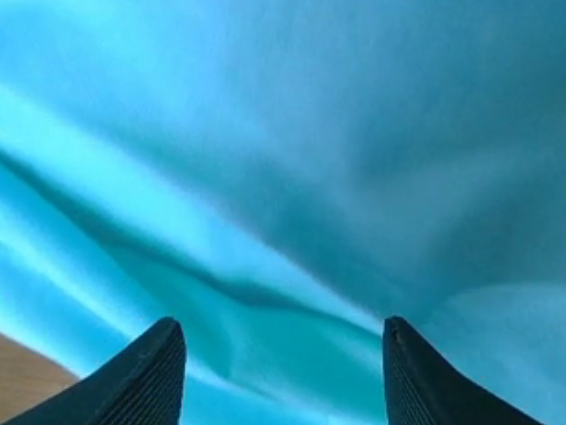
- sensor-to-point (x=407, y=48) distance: 11.7 cm
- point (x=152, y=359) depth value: 11.9 cm
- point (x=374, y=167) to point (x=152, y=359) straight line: 5.7 cm
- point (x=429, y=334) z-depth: 17.0 cm
